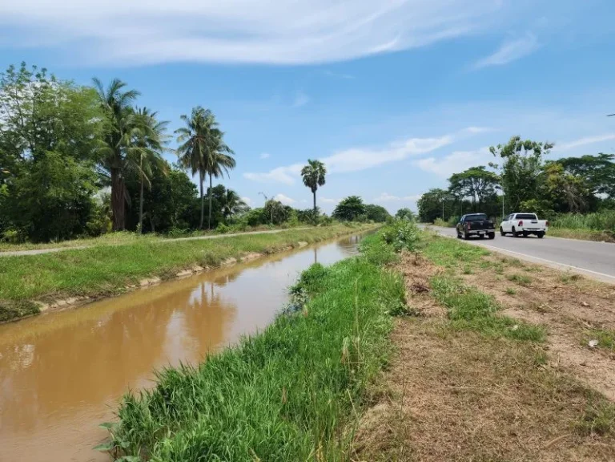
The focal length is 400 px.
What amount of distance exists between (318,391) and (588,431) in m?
2.21

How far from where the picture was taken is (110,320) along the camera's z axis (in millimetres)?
10094

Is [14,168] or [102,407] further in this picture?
[14,168]

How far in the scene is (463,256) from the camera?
47.8 feet

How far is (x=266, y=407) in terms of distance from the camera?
348cm

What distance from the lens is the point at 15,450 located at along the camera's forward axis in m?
4.20

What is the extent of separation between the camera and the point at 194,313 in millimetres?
10820

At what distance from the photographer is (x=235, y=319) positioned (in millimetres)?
9898

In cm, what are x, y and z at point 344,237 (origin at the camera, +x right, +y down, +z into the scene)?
(510, 82, 5478)

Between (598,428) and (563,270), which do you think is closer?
(598,428)

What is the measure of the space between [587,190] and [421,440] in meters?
53.7

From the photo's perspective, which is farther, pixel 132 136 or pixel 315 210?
pixel 315 210

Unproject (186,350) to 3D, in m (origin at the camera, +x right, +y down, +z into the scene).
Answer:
(-2.28, 2.25, 7.57)

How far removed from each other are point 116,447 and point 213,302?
8276mm

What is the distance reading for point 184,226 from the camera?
4444cm

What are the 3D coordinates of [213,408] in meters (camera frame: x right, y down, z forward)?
(-0.88, 1.66, 3.73)

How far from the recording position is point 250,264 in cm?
2277

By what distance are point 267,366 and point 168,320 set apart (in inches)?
250

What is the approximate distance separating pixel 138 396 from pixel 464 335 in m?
4.51

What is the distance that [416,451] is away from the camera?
9.86 ft

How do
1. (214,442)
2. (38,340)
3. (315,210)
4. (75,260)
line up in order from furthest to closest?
(315,210) → (75,260) → (38,340) → (214,442)

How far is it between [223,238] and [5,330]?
1966 centimetres

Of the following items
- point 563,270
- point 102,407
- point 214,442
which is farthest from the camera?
point 563,270
